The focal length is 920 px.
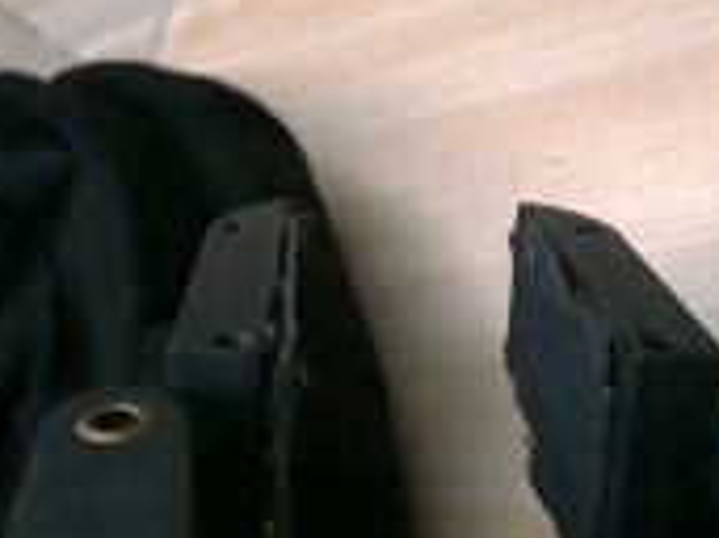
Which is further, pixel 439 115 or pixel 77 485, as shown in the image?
pixel 439 115

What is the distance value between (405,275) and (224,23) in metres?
0.112

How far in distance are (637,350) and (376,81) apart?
5.98 inches

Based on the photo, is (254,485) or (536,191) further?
(536,191)

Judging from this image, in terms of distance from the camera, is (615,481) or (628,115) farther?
(628,115)

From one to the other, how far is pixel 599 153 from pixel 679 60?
0.073 ft

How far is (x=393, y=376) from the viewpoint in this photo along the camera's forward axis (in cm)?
18.1

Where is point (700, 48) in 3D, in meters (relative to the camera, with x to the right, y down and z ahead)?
(0.062, -0.041, 0.168)

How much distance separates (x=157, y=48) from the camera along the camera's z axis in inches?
10.85

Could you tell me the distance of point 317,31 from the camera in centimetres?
23.4

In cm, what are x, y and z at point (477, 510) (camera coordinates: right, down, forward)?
(2.0, 4.1, 16.1)

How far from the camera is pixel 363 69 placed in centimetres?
21.8

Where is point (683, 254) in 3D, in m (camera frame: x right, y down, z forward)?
(0.054, -0.003, 0.156)

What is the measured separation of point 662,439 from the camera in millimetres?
74

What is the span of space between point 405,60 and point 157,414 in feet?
0.505

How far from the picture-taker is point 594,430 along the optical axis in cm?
7.7

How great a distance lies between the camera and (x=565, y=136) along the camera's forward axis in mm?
178

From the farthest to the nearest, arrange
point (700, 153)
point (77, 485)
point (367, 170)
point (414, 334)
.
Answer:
point (367, 170) > point (414, 334) > point (700, 153) > point (77, 485)

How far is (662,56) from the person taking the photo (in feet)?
0.563

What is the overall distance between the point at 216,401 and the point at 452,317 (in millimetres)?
107

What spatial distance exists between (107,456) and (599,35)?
0.146 meters

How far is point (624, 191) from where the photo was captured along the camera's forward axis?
6.55 inches

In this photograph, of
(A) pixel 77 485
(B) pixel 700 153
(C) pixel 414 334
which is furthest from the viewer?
(C) pixel 414 334
